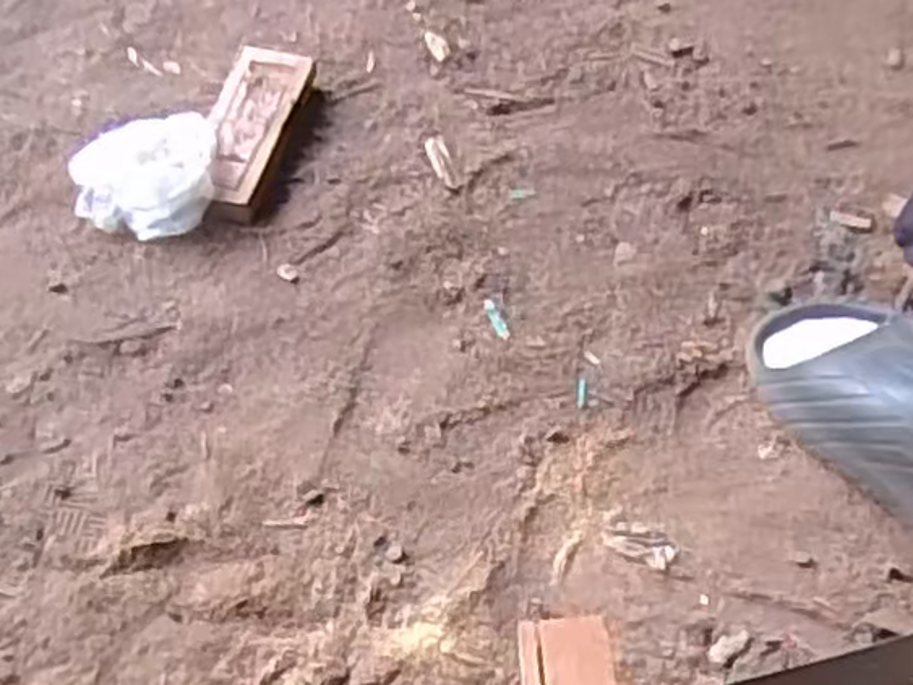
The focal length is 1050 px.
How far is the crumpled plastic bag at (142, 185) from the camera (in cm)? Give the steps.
Opposite edges: (68, 176), (213, 176)
Real size ≈ 11.0 cm
Apparent size = 213 − 68 = 145 px
Depth = focal length × real size ÷ apparent size = 1050 × 11.0 ÷ 145 = 79.7 cm
